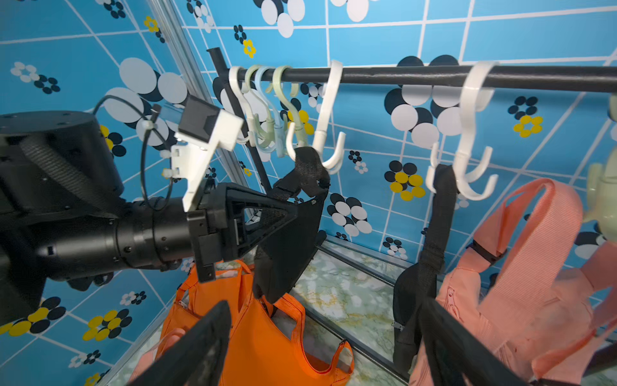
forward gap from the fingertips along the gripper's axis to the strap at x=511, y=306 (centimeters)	8.5
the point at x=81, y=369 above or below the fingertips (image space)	below
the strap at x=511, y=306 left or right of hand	right
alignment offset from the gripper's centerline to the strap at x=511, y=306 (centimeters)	right 19.2; down 11.0
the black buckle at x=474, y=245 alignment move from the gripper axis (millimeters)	right 258; down 156
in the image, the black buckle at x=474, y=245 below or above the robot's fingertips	above
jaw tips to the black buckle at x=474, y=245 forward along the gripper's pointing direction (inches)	8.9
